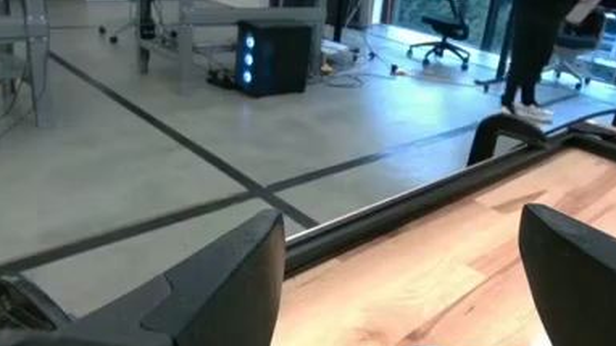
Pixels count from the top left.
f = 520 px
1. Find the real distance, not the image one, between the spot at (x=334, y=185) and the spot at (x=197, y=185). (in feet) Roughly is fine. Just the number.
2
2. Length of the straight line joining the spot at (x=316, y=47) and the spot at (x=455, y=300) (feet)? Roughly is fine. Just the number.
12
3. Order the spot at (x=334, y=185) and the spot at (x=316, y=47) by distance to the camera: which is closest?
spot at (x=334, y=185)
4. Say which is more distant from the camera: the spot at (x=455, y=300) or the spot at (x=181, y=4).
spot at (x=181, y=4)
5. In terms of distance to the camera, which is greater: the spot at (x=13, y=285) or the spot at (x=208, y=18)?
spot at (x=208, y=18)
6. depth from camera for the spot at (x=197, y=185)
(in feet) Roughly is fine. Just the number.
8
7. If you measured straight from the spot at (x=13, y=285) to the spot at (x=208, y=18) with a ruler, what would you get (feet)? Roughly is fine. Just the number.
11
